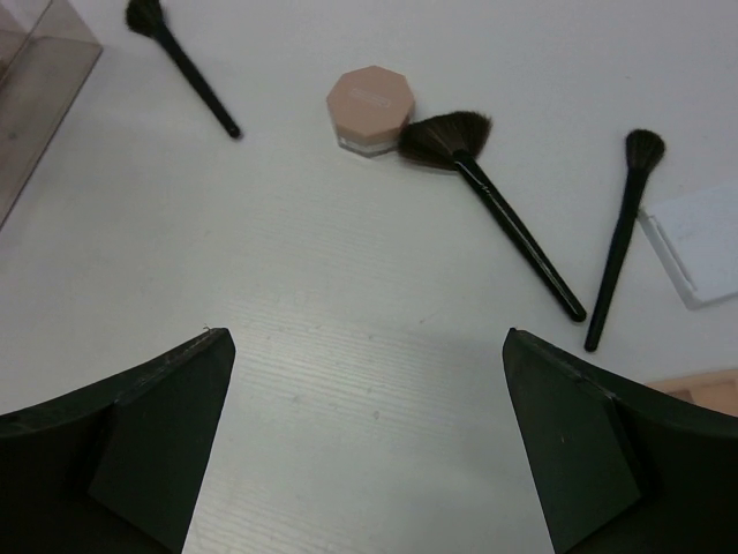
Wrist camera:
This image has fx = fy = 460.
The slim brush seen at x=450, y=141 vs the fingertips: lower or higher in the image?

higher

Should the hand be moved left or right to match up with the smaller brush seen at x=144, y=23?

left

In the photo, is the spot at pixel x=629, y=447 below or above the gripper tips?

below

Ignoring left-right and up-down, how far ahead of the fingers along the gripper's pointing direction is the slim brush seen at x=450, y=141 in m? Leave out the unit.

0.217

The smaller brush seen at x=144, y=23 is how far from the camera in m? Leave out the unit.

0.412

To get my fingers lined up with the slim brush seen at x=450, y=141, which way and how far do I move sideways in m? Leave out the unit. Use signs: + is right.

0.062

